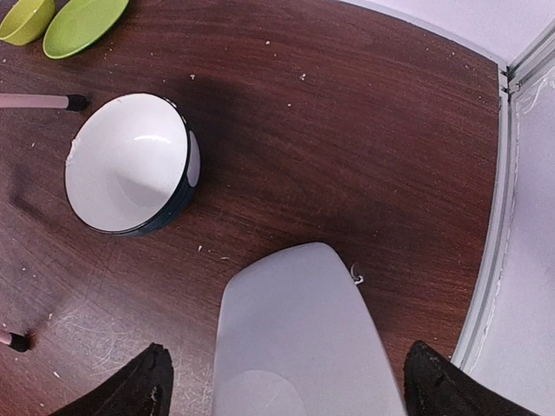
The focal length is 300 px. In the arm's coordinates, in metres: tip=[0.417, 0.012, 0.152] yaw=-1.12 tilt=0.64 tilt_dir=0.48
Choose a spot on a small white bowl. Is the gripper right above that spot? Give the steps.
Small white bowl: pixel (133, 160)
Where the gripper would land: (289, 311)
Error right in the picture ≈ -0.135 m
Error up in the picture ≈ 0.127 m
Picture right, in the arm's axes = (cos(yaw), sin(yaw)) = (cos(-1.12), sin(-1.12)) = (0.436, -0.900)
Picture up, in the arm's axes = (-sin(yaw), cos(yaw)) = (0.900, 0.436)
Move = error right × picture right + error up × picture up = -0.135 × (0.436, -0.900) + 0.127 × (0.900, 0.436) = (0.055, 0.177) m
New position = tip + move = (0.417, 0.012) + (0.055, 0.177) = (0.472, 0.189) m
Length of the move = √(0.055² + 0.177²) = 0.185 m
Lined up (within 0.02 m)? 0.185 ≥ 0.02, so no
